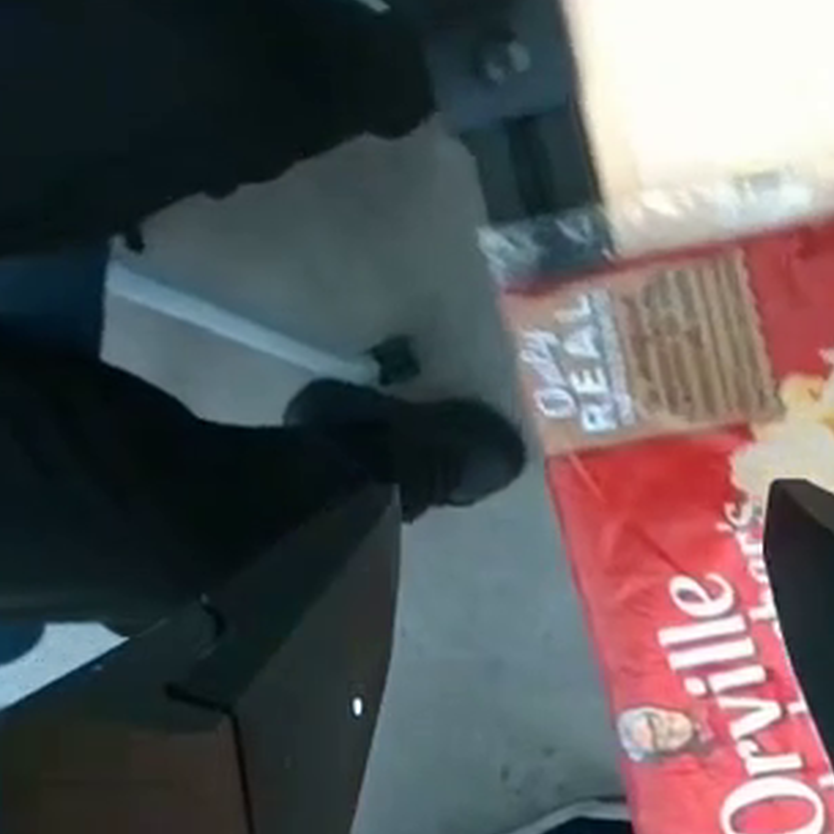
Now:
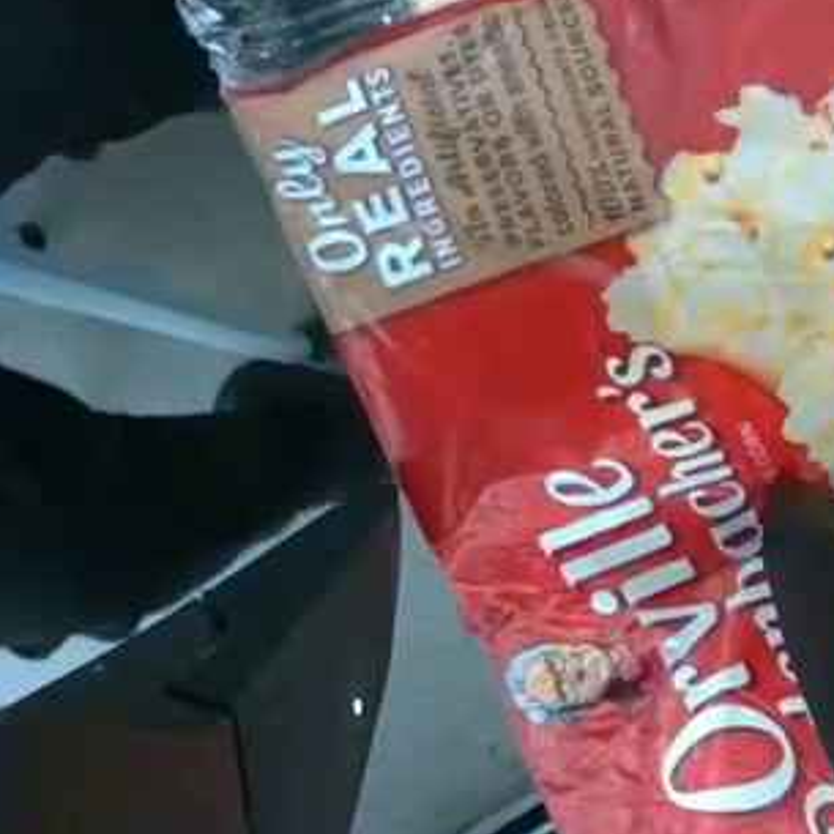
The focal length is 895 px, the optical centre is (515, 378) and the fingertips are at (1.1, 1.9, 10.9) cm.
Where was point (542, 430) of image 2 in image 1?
[673, 547]
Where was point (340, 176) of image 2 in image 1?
[565, 354]
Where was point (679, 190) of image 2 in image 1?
[791, 398]
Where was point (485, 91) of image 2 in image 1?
[670, 314]
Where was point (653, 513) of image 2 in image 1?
[744, 629]
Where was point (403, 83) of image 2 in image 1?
[617, 302]
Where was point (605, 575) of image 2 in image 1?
[700, 666]
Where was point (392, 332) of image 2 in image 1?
[583, 462]
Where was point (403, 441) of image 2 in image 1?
[577, 541]
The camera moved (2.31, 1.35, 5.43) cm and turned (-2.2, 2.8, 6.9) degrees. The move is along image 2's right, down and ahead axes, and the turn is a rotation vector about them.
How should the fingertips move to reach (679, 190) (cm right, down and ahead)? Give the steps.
Same point in image 1: (791, 398)
Lens distortion: small
Without the rotation = (791, 398) rotated by (2.2, -2.8, -6.9) degrees = (742, 333)
Disparity in y = 333 - 190 = 143 px
Pixels from centre = 333 - 378 = -45 px
Depth = (focal length * move down - pixels from centre * move ahead) / disparity = (895 * 1.35 - (-45) * 5.43) / 143 = (1208.25 - (-244.35)) / 143 = 1452.6 / 143 = 10.2 cm
Right of the camera = (x - centre x) * depth / focal length = (679 - 515) * 10.2 / 895 = 1.9 cm
Down from the camera = (y - centre y) * depth / focal length = (190 - 378) * 10.2 / 895 = -2.1 cm
Offset = (right, down, depth) - fingertips = (1.9, -2.1, 10.2) - (1.1, 1.9, 10.9) = (0.8, -4.0, -0.7) cm
If I closed now, would that point be between the fingertips? no
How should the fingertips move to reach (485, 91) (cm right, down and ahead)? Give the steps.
Same point in image 1: (670, 314)
Lens distortion: small
Without the rotation = (670, 314) rotated by (2.2, -2.8, -6.9) degrees = (615, 264)
Disparity in y = 264 - 91 = 173 px
Pixels from centre = 264 - 378 = -114 px
Depth = (focal length * move down - pixels from centre * move ahead) / disparity = (895 * 1.35 - (-114) * 5.43) / 173 = (1208.25 - (-619.02)) / 173 = 1827.27 / 173 = 10.6 cm
Right of the camera = (x - centre x) * depth / focal length = (485 - 515) * 10.6 / 895 = -0.4 cm
Down from the camera = (y - centre y) * depth / focal length = (91 - 378) * 10.6 / 895 = -3.4 cm
Offset = (right, down, depth) - fingertips = (-0.4, -3.4, 10.6) - (1.1, 1.9, 10.9) = (-1.5, -5.3, -0.3) cm
If I closed now, would that point be between the fingertips? no
